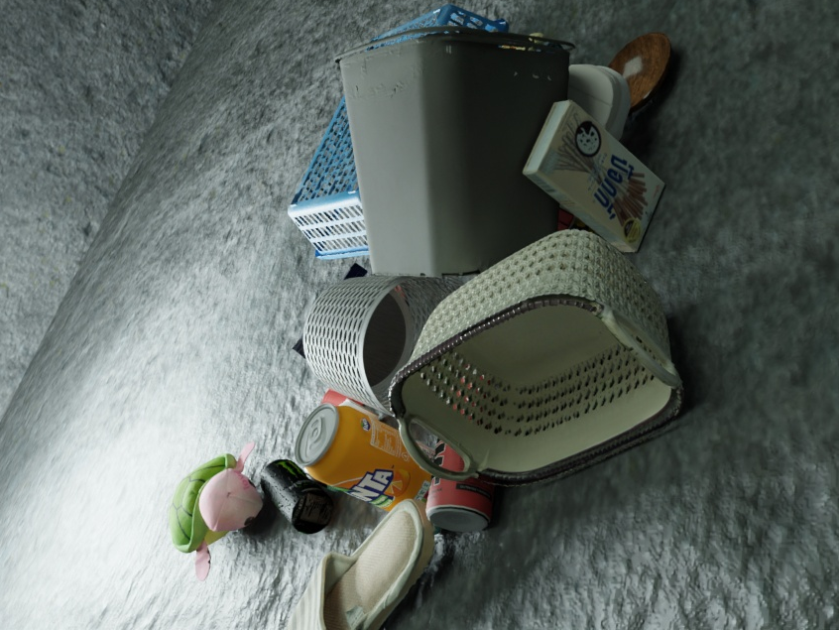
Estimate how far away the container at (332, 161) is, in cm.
125.2
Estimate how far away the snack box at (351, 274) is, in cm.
125.0
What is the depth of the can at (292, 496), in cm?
110.4
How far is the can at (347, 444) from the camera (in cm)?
108.0
